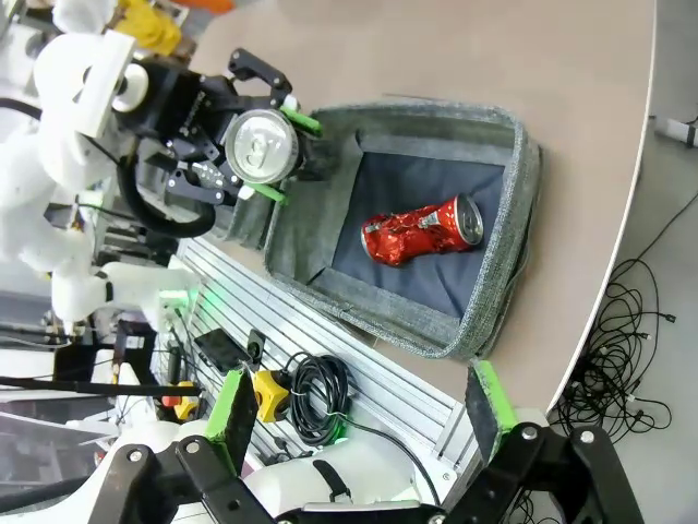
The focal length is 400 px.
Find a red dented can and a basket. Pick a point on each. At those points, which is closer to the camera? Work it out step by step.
Red dented can: pixel (419, 231), depth: about 39.6 cm
Basket: pixel (513, 240), depth: about 31.8 cm
Depths: 31.8 < 39.6
Closer to the camera: basket
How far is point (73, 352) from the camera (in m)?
2.169
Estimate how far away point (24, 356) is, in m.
2.708
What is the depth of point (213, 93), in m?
0.303
